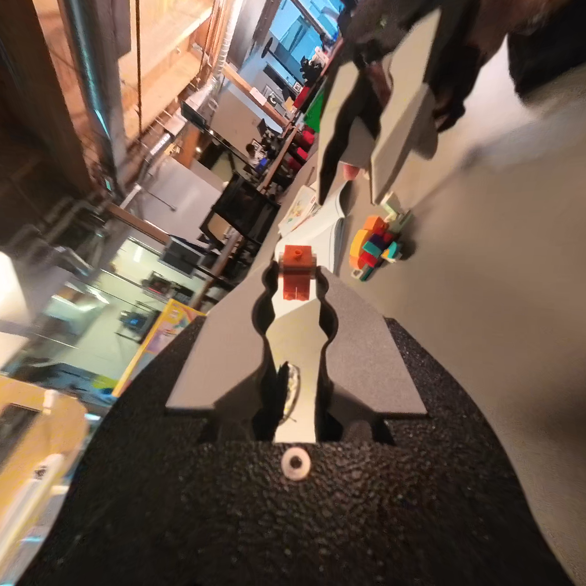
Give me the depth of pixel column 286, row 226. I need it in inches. Approx. 24.2 in
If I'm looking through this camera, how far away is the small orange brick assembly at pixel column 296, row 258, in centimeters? Approx. 13.9 cm
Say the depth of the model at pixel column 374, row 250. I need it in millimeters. Approx. 226 mm
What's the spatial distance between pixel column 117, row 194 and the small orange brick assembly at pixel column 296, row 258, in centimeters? Approx. 592.6 cm
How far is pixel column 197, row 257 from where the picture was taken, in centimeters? Approx. 212.5 cm
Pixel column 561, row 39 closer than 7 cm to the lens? No
